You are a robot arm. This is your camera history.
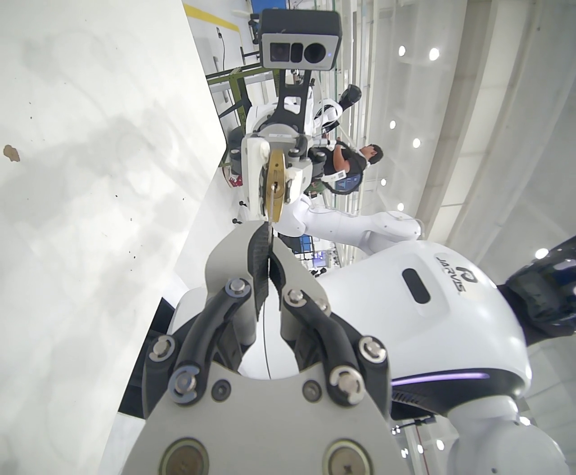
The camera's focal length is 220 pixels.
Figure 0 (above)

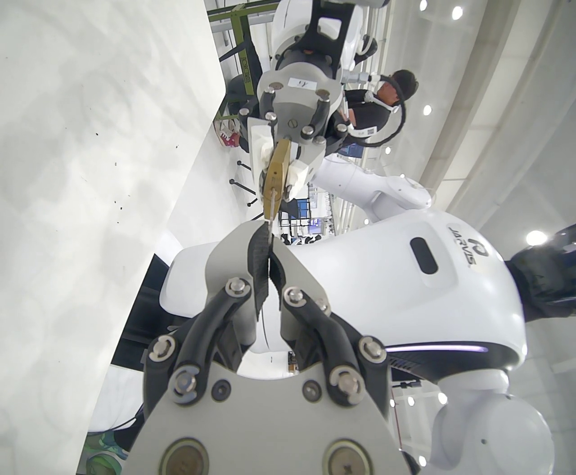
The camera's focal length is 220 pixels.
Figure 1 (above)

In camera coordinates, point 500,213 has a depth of 3.55 metres.
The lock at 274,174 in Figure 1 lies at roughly 0.14 metres from the camera.
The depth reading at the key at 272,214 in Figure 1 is 0.15 metres.
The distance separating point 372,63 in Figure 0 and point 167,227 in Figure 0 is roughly 5.64 metres.
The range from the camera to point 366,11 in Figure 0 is 3.79 metres.
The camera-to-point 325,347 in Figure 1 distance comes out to 0.07 metres.
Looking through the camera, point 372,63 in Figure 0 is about 4.15 metres away.
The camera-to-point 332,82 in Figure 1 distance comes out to 0.18 metres.
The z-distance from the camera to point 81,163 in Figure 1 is 0.20 metres.
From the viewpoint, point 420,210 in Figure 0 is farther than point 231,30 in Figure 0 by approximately 1.88 metres.
